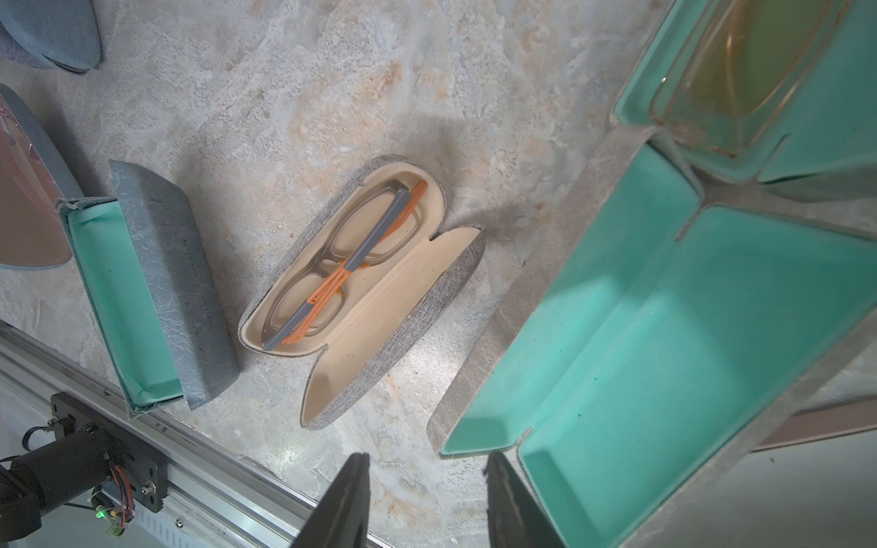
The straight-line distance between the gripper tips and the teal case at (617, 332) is 12.7 centimeters.
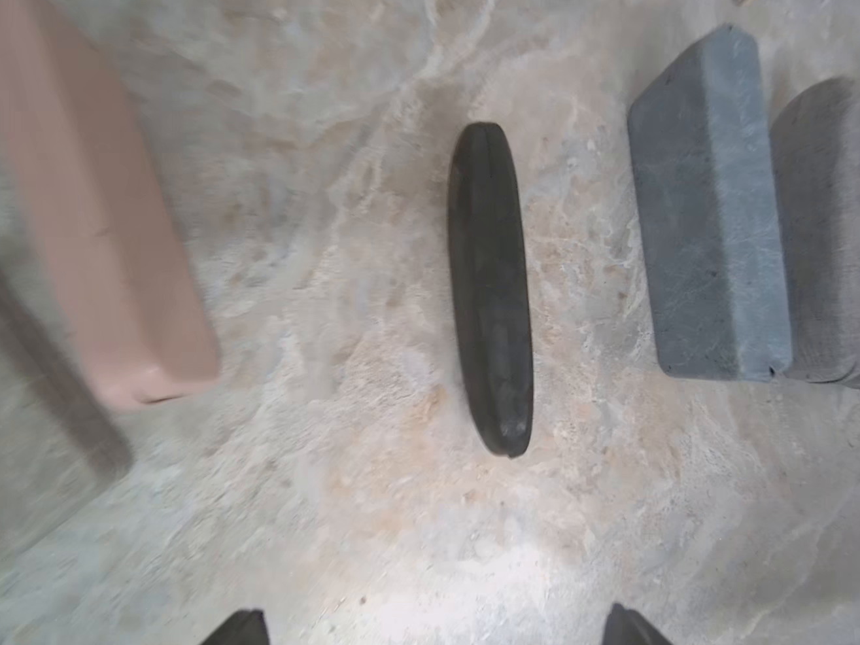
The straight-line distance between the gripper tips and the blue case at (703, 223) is 21.5 centimeters.
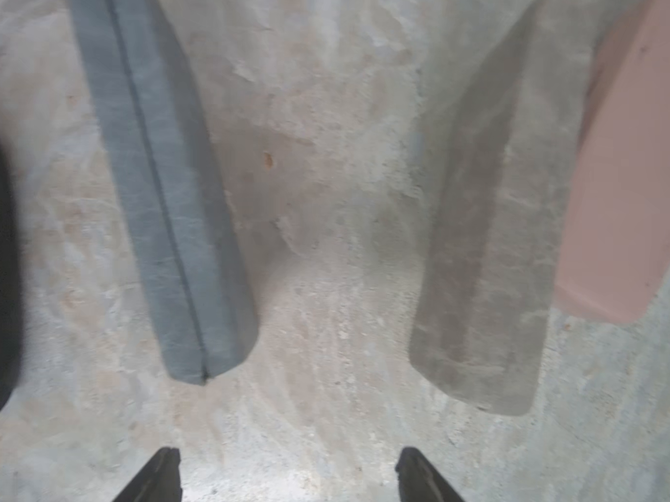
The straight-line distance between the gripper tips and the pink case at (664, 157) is 23.2 centimeters.
